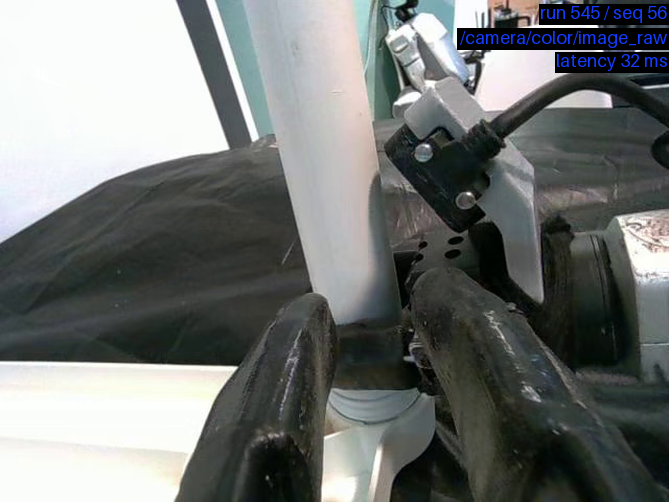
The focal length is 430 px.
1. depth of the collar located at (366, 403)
roughly 16.5cm
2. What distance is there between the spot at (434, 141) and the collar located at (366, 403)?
roughly 10.2cm
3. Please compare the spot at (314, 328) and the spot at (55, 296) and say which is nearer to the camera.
the spot at (314, 328)
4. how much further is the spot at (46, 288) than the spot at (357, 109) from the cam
roughly 26.7cm
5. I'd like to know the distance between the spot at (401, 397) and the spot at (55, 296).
roughly 37.2cm
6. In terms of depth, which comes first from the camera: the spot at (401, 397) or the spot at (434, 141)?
the spot at (434, 141)
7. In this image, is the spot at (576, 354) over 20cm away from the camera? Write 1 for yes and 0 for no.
0
